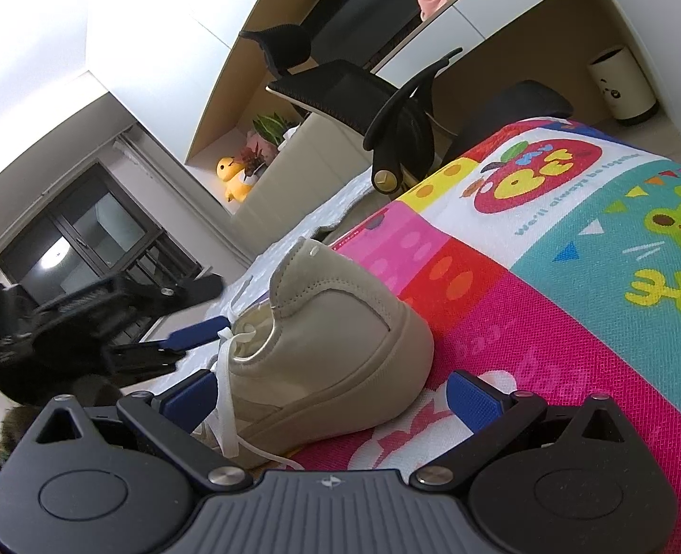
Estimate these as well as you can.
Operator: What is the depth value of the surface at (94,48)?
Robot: 1.659 metres from the camera.
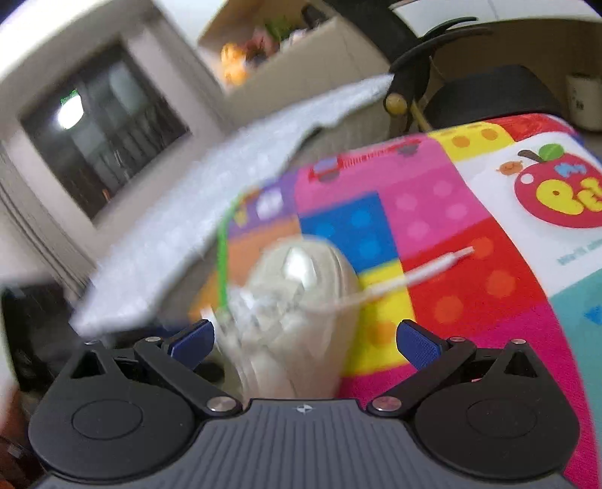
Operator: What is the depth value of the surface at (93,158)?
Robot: 2.044 metres from the camera.
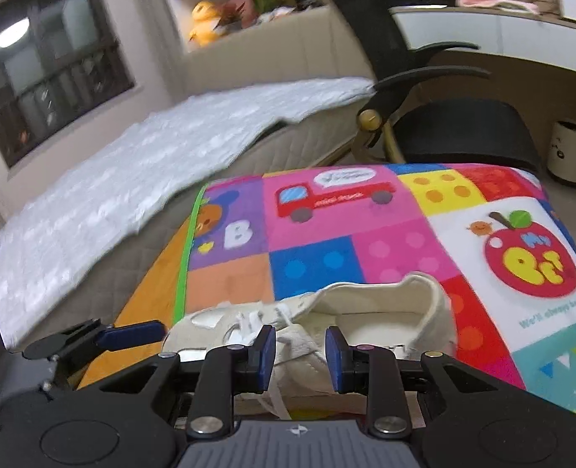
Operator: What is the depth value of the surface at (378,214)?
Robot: 0.377 metres from the camera.
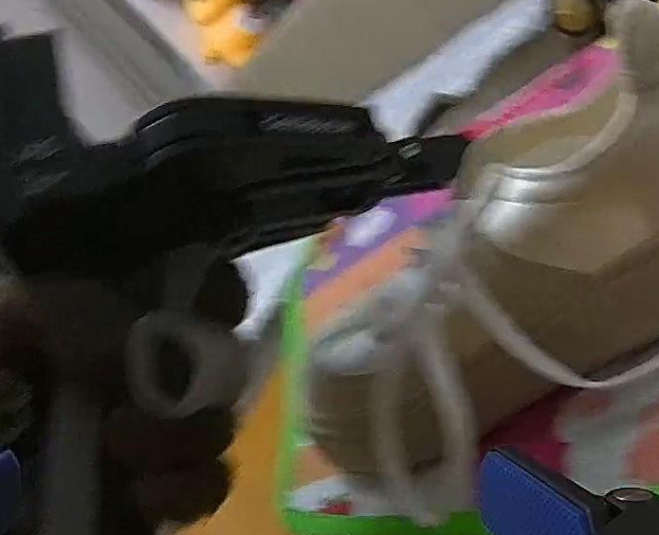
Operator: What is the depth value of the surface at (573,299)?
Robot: 0.238 metres from the camera.
